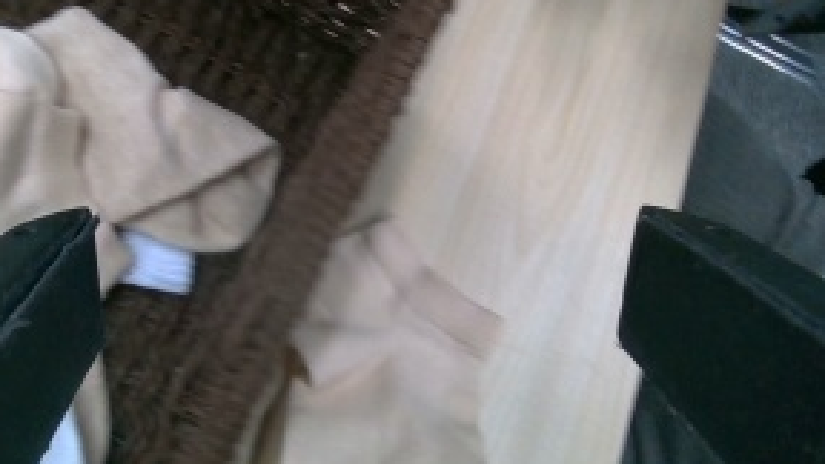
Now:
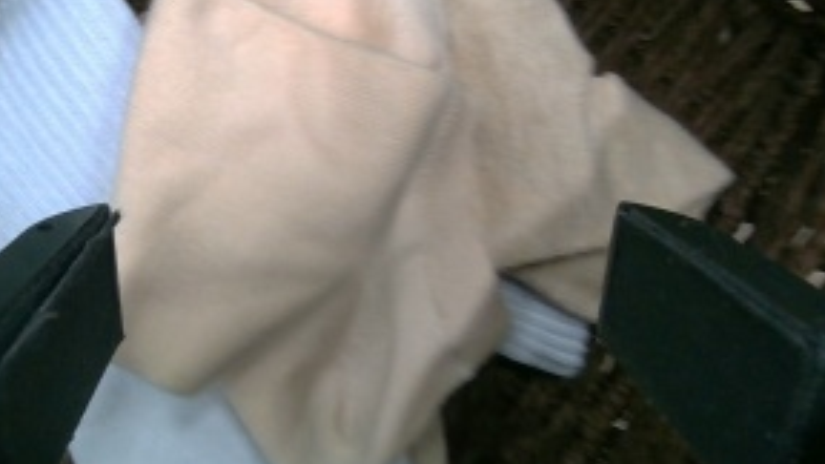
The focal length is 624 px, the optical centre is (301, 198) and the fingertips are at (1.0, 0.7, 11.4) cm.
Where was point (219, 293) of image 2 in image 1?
out of view
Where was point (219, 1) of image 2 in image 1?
out of view
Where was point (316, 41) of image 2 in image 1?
out of view
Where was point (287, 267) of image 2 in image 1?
out of view
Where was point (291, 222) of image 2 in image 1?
out of view
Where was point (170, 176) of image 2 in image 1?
out of view
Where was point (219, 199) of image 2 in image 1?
out of view
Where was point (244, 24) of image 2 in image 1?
out of view
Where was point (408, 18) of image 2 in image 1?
[9, 65]
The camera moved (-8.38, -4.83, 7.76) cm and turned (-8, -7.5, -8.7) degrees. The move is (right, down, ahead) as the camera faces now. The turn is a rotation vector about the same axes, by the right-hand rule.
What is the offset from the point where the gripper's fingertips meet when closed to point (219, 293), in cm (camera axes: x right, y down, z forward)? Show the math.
In image 1: out of view, so can't triangulate
Depth ≈ 12.1 cm
Right of the camera = (x - centre x) × depth / focal length = (219 - 301) × 12.1 / 624 = -1.6 cm
Down from the camera = (y - centre y) × depth / focal length = (293 - 198) × 12.1 / 624 = 1.8 cm
Offset = (right, down, depth) - fingertips = (-1.6, 1.8, 12.1) - (1.0, 0.7, 11.4) = (-2.6, 1.1, 0.7) cm
Between the fingers? maybe
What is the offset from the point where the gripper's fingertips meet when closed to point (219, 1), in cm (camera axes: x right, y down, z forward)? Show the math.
In image 1: out of view, so can't triangulate
Depth ≈ 12.5 cm
Right of the camera = (x - centre x) × depth / focal length = (219 - 301) × 12.5 / 624 = -1.6 cm
Down from the camera = (y - centre y) × depth / focal length = (1 - 198) × 12.5 / 624 = -3.9 cm
Offset = (right, down, depth) - fingertips = (-1.6, -3.9, 12.5) - (1.0, 0.7, 11.4) = (-2.6, -4.6, 1.1) cm
Between the fingers? no
